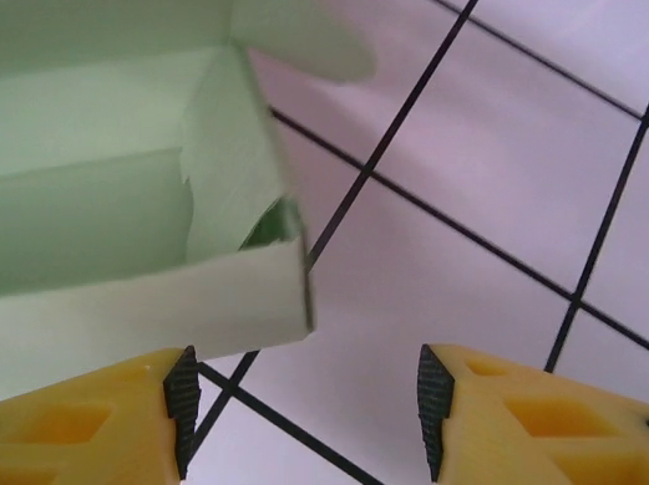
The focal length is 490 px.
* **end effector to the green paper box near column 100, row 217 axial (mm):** 95
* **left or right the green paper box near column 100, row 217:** left
